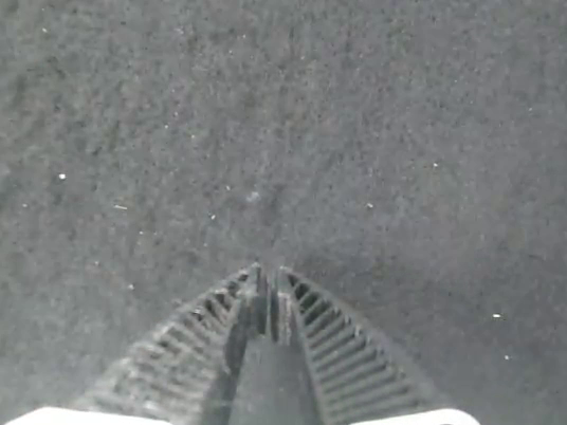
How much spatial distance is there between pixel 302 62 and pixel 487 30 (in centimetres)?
6.3

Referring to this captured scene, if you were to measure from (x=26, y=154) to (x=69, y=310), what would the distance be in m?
0.054

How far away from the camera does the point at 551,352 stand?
0.506 ft

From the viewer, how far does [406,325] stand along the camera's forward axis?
0.158 metres

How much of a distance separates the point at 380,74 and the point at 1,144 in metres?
0.129

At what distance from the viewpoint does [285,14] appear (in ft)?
0.529

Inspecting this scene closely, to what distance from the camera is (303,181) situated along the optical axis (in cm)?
16.1

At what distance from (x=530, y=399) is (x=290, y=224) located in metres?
0.096

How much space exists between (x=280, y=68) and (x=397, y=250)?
0.239 feet

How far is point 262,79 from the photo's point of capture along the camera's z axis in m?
0.162

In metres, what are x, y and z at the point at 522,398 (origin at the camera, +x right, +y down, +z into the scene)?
(0.077, 0.060, 0.154)

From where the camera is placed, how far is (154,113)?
16.3 centimetres

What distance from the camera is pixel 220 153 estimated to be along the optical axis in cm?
16.2

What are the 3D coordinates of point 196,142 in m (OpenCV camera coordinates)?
(-0.029, -0.024, 0.161)

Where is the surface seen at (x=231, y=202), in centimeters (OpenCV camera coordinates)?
(-1.7, -0.3, 16.0)

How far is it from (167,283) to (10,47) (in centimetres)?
9.9

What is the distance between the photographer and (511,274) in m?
0.156

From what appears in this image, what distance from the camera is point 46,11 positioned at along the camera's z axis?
165 mm
